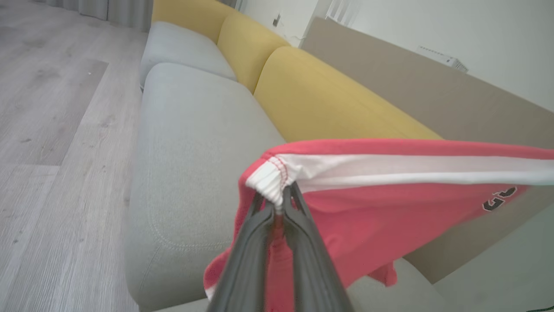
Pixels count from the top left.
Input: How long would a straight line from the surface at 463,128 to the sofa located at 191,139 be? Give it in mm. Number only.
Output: 924
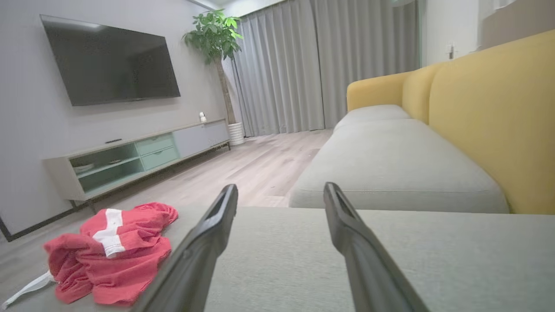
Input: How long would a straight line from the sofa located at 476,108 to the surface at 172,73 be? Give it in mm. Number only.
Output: 3040
